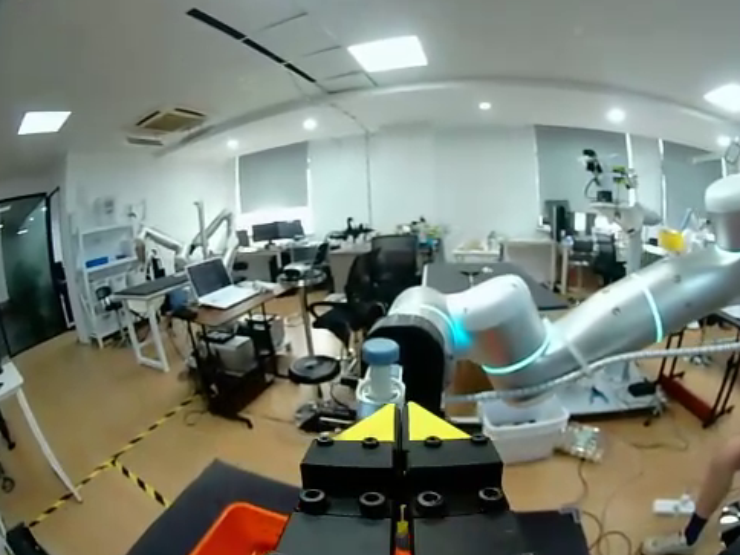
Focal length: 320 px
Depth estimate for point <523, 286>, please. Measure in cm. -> 37.0 cm.
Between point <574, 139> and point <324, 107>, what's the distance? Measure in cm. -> 367.8 cm.
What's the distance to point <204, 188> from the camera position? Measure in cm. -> 518.3 cm.
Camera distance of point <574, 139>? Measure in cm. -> 393.7 cm.
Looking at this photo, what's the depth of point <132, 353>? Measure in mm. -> 2835 mm.
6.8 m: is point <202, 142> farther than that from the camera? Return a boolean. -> False
